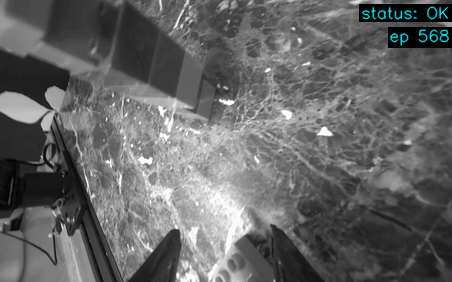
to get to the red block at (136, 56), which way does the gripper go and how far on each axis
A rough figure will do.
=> 46mm left; 90mm up; 29mm forward
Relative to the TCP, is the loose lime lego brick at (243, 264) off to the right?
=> yes
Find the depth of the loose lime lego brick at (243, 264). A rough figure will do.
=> 105mm
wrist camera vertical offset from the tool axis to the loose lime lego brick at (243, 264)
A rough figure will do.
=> 26mm down
